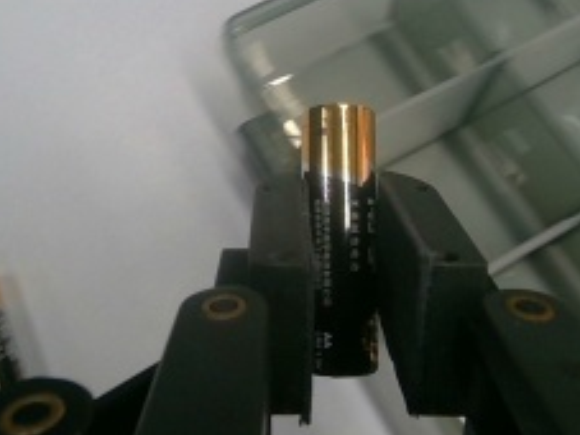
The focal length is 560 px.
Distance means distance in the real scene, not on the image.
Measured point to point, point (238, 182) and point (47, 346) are 3.1 inches apart.
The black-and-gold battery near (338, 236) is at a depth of 3.6 inches.
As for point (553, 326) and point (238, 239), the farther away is point (238, 239).
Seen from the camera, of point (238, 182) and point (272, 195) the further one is point (238, 182).
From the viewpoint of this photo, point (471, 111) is 7.2 inches away.
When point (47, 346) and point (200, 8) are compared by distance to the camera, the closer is point (47, 346).
